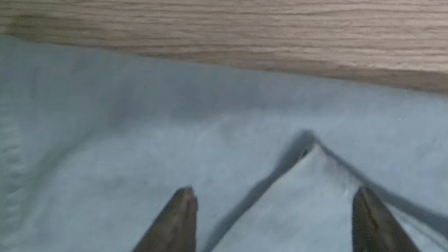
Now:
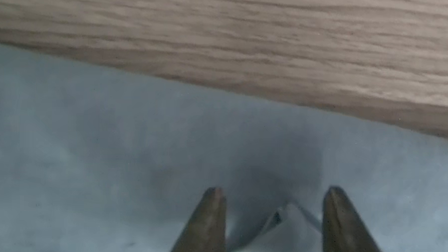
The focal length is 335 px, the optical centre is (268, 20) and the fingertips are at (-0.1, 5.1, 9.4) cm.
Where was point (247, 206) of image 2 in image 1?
[287, 143]
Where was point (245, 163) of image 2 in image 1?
[280, 118]
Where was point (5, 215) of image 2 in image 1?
[130, 162]
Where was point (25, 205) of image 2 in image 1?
[142, 155]
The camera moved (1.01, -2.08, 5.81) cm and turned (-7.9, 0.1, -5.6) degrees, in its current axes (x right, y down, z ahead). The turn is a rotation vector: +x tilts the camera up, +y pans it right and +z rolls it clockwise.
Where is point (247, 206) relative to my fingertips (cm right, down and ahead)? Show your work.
Match in image 1: (287, 143)
Lens distortion: small
Corrected for the turn = (287, 143) rotated by (7.9, -0.1, 5.6) degrees = (276, 94)
Parallax in y = 94 - 206 = -112 px
Pixels from centre = 94 - 20 = 74 px
Depth = (focal length * move down - pixels from centre * move ahead) / parallax = (335 * (-2.08) - 74 * 5.81) / (-112) = (-696.8 - 429.94) / (-112) = -1126.74 / (-112) = 10.1 cm
Right of the camera: about -0.6 cm
Down from the camera: about 5.3 cm
From the fingertips = (right, down, depth) - fingertips = (-0.6, 5.3, 10.1) - (-0.1, 5.1, 9.4) = (-0.5, 0.2, 0.7) cm
Between the fingers? maybe
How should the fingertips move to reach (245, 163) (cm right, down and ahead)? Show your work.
Match in image 1: (280, 118)
Lens distortion: small
Corrected for the turn = (280, 118) rotated by (7.9, -0.1, 5.6) degrees = (272, 70)
Parallax in y = 70 - 163 = -93 px
Pixels from centre = 70 - 20 = 50 px
Depth = (focal length * move down - pixels from centre * move ahead) / parallax = (335 * (-2.08) - 50 * 5.81) / (-93) = (-696.8 - 290.5) / (-93) = -987.3 / (-93) = 10.6 cm
Right of the camera: about -0.7 cm
Down from the camera: about 4.2 cm
From the fingertips = (right, down, depth) - fingertips = (-0.7, 4.2, 10.6) - (-0.1, 5.1, 9.4) = (-0.6, -0.9, 1.2) cm
Between the fingers? maybe
